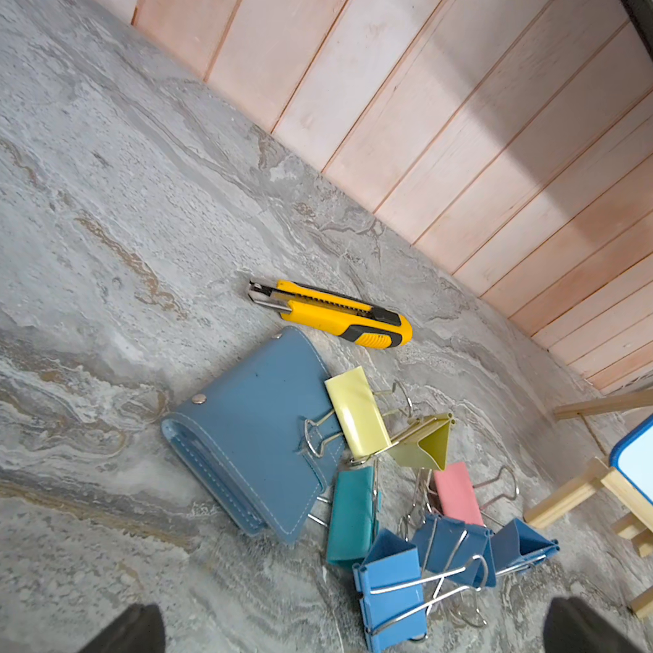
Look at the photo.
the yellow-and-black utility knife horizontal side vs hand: Left
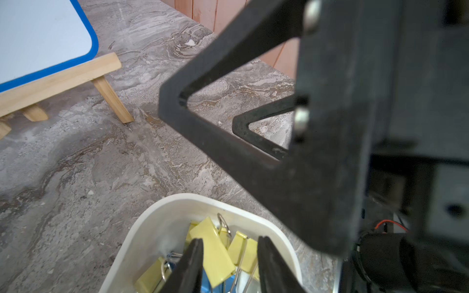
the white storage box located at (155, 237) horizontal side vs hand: Left
